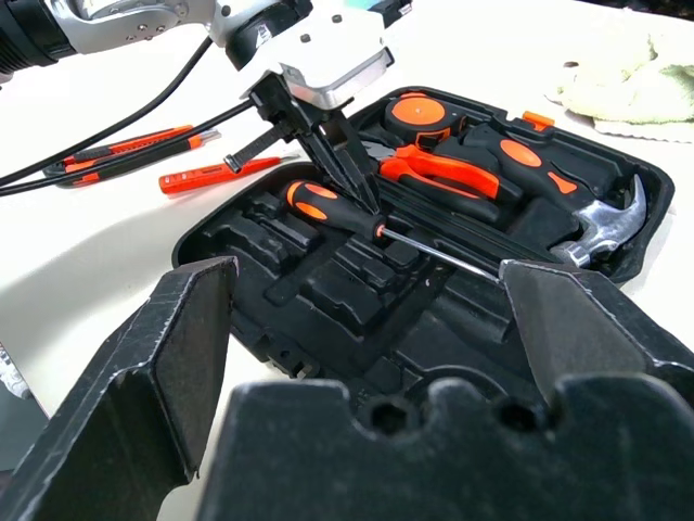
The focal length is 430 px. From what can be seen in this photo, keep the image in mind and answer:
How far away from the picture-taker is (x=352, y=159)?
0.27m

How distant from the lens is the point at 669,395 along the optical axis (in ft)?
0.17

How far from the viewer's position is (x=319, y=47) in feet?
0.65

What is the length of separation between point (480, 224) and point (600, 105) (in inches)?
7.37

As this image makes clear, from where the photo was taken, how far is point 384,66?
0.660ft

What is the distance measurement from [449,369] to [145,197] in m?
0.28

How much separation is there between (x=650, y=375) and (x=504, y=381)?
0.566ft

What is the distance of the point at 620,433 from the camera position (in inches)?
1.84

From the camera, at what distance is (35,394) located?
25.0 centimetres

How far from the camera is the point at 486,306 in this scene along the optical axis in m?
0.25

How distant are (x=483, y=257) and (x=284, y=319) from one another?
126 millimetres

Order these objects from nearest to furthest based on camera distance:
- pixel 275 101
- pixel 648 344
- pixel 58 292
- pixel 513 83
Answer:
pixel 648 344, pixel 275 101, pixel 58 292, pixel 513 83

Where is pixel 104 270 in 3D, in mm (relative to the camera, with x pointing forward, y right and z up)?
(311, -171, -9)

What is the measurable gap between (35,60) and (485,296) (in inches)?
11.19

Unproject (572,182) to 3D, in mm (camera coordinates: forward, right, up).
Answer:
(293, 158, 51)

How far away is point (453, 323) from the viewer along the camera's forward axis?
0.24 metres

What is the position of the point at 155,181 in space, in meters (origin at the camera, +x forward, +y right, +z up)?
(0.375, -0.162, 0.066)

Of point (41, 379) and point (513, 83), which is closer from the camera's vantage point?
point (41, 379)

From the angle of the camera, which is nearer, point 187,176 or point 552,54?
point 187,176

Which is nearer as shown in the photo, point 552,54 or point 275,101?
point 275,101

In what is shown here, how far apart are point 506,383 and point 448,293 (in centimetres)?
6.0

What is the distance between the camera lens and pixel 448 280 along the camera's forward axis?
261 mm

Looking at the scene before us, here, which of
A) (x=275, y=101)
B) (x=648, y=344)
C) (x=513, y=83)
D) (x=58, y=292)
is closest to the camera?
(x=648, y=344)
